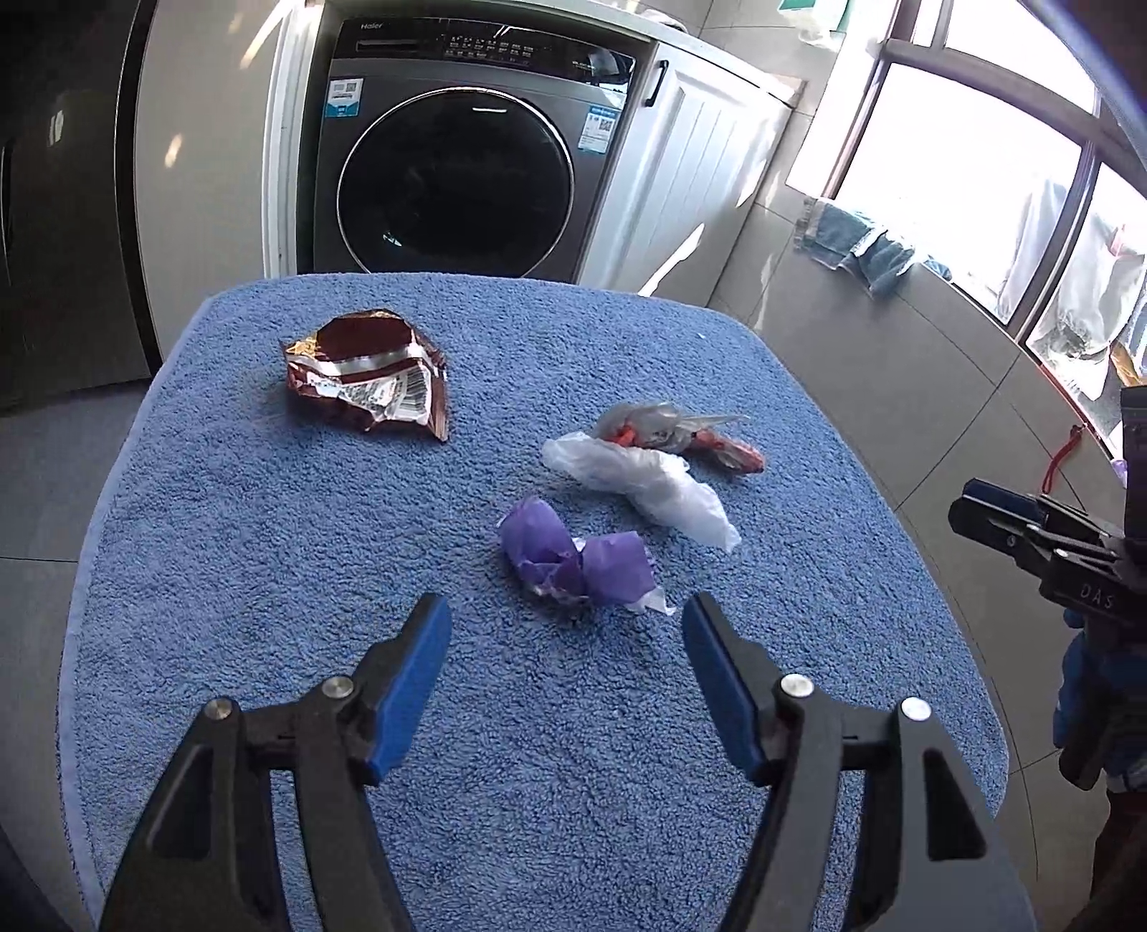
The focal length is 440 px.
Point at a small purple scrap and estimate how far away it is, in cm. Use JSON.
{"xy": [611, 571], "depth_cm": 17.1}
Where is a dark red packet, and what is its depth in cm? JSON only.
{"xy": [372, 370], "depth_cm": 24.3}
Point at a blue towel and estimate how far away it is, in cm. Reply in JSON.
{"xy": [838, 237], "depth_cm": 68.5}
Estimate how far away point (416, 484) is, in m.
0.213
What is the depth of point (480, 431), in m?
0.250
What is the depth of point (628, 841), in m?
0.125
